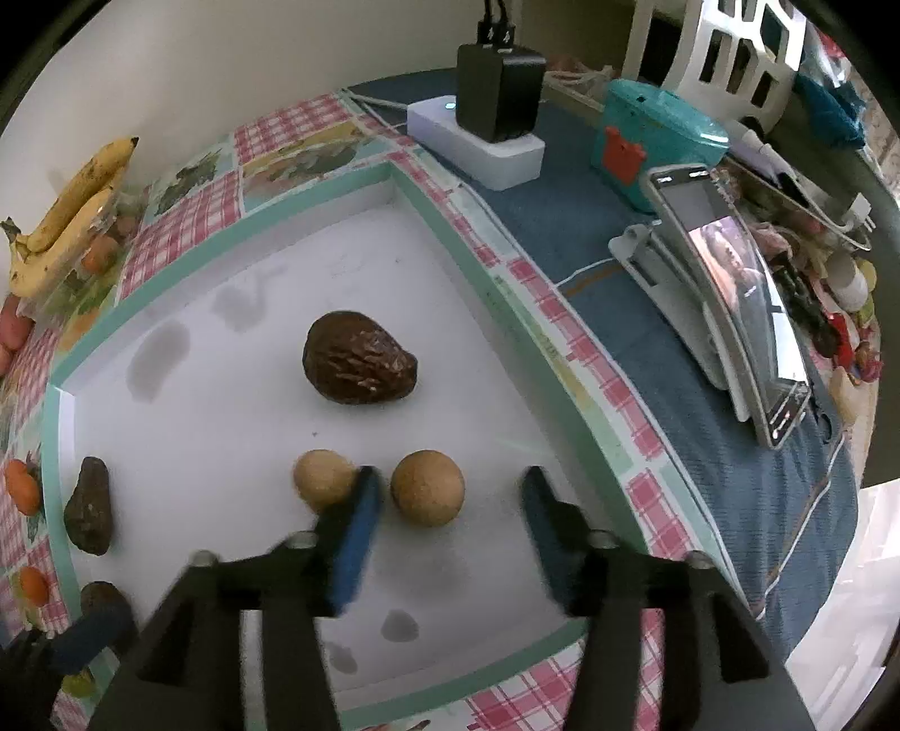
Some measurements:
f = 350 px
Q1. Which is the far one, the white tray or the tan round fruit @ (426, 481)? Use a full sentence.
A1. Between the white tray and the tan round fruit @ (426, 481), the greater distance from the camera belongs to the white tray.

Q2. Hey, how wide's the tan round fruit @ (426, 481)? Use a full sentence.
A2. The true width of the tan round fruit @ (426, 481) is 25 millimetres.

